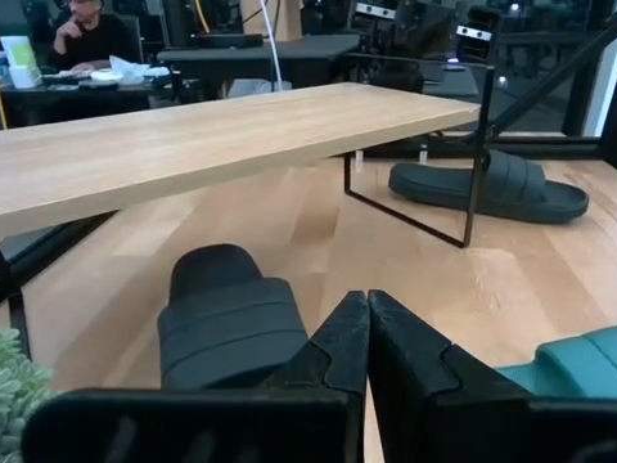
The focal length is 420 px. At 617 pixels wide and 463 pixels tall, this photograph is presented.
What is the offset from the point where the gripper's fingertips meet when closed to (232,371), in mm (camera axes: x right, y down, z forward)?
(-58, 58, 126)

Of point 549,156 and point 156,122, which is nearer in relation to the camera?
point 156,122

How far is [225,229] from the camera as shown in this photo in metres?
0.510

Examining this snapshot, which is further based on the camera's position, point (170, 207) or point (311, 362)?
point (170, 207)

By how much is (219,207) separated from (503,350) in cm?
39.1

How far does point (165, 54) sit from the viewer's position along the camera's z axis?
108.2 cm

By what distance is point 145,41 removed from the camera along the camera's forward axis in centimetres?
272.6

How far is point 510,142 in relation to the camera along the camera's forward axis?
2.312 feet

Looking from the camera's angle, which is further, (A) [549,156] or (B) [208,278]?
(A) [549,156]

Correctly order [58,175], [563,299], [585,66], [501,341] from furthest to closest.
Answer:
1. [585,66]
2. [563,299]
3. [501,341]
4. [58,175]

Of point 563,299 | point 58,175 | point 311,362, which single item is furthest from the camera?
point 563,299

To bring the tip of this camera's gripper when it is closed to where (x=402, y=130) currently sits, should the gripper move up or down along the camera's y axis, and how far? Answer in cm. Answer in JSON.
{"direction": "up", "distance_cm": 10.0}

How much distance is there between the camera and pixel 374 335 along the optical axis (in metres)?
0.084

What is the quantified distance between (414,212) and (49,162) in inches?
15.39

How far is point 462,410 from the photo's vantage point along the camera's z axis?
0.154 feet

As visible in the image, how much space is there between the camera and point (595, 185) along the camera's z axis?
1.909ft

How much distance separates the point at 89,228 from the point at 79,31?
2267 mm

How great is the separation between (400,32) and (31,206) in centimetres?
43.4

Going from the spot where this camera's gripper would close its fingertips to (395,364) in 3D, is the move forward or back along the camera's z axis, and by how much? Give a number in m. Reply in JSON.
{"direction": "back", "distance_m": 0.036}

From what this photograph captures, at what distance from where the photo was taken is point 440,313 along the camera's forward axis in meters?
0.351

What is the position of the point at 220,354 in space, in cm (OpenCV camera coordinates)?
(-5.1, 7.1, 24.4)

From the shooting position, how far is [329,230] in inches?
19.45

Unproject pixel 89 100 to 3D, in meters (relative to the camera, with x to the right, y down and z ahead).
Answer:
(-1.195, -0.713, 2.326)

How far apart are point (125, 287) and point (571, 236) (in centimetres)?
47.9

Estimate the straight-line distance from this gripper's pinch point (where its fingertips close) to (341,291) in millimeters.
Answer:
279

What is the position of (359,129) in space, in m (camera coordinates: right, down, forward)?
(0.039, -0.078, 0.316)

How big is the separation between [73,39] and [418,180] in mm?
2436
